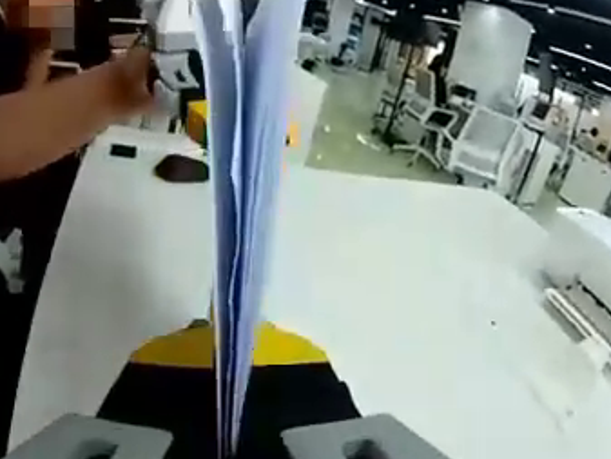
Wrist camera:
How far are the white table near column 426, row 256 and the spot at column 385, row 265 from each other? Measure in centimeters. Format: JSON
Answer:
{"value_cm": 11.2}
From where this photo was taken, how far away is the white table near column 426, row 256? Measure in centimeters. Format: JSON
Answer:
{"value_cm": 66.2}
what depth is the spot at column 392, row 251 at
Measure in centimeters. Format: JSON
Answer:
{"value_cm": 64.1}
